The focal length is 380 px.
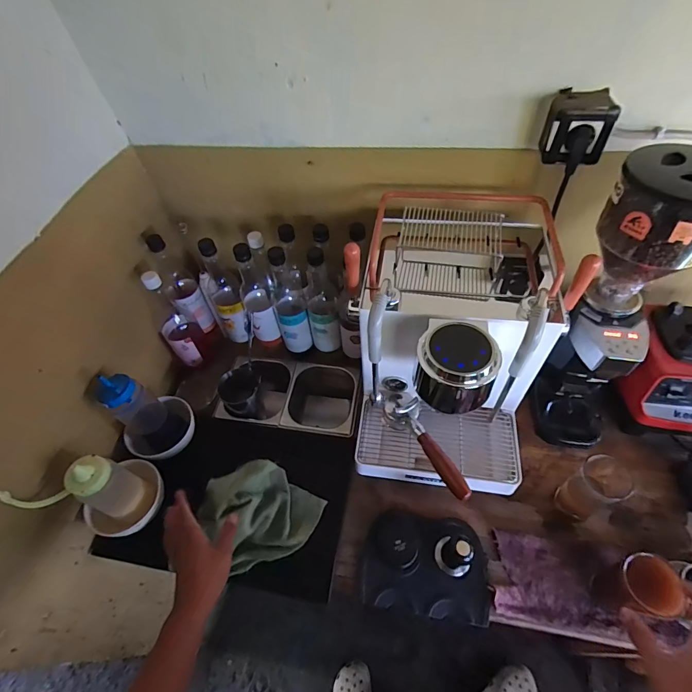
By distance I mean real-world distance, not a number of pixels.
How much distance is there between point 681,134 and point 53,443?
3.419 feet

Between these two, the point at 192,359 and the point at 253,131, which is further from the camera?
the point at 192,359

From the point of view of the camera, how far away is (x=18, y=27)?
1.504 feet

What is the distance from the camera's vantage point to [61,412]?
60.5cm

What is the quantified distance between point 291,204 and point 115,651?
96.3 cm

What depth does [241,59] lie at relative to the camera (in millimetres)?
564

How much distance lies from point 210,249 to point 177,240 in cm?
17.9

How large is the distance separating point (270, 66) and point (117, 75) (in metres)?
0.304

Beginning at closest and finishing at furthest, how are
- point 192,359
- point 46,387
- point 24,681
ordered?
point 46,387 → point 192,359 → point 24,681

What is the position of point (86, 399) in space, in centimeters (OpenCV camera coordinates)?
(-44.0, 9.1, 64.6)

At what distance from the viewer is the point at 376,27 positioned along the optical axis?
1.709 feet

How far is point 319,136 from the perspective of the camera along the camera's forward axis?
0.633 metres

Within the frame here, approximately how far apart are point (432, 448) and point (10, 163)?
660 millimetres

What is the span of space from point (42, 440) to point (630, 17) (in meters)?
1.000

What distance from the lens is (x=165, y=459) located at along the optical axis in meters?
0.711

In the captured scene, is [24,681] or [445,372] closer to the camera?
[445,372]

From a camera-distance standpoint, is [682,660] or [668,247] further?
[668,247]

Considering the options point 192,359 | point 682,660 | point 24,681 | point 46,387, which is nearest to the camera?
point 682,660

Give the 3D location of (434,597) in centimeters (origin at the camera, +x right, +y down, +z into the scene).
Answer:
(14.2, 40.3, 61.0)

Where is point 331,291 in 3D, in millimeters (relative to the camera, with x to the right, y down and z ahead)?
(-28, -109, 765)

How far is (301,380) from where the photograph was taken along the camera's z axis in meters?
0.867

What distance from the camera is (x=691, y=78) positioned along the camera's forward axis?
1.694ft

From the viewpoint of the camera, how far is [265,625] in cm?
116.7
